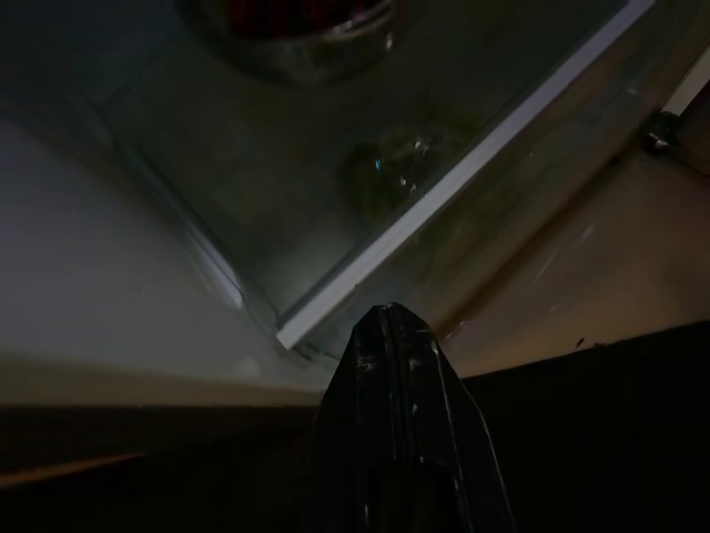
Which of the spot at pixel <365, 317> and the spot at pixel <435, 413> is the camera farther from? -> spot at pixel <365, 317>
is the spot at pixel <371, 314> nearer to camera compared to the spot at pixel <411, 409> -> no
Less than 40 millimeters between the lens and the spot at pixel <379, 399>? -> no
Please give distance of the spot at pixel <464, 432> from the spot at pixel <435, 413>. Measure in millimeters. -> 5
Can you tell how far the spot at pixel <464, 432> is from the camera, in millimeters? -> 70
